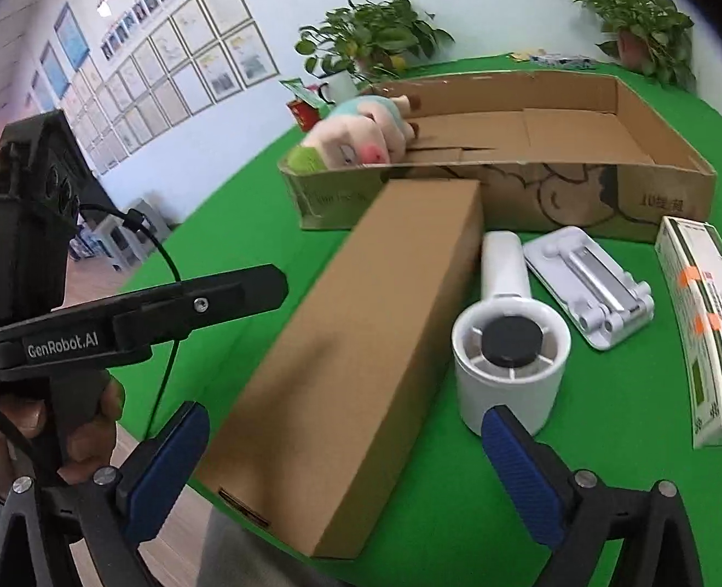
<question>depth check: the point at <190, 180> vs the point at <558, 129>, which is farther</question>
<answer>The point at <190, 180></answer>
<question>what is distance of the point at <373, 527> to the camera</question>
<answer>~14.9 cm</answer>
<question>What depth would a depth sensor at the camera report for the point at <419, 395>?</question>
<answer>~16.9 cm</answer>
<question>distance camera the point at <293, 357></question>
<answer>~17.4 cm</answer>
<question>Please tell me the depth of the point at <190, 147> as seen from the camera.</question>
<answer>~183.3 cm</answer>
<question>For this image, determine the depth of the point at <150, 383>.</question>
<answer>~28.9 cm</answer>
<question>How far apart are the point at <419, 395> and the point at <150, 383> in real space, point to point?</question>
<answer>~27.8 cm</answer>
